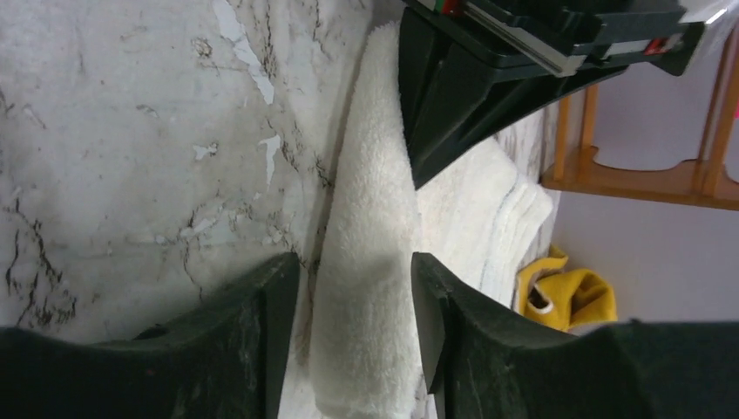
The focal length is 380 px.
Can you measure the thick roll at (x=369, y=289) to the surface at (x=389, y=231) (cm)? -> ~2.5 centimetres
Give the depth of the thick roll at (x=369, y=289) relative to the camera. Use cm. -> ~15.4 centimetres
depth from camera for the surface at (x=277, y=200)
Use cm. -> ~14.3 centimetres
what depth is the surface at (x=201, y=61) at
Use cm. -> ~11.2 centimetres
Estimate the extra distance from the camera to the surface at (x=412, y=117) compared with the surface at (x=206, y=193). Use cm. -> ~4.1 centimetres
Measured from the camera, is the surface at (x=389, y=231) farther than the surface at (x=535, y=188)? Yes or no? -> No
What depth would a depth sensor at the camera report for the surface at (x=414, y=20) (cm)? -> ~14.8 centimetres
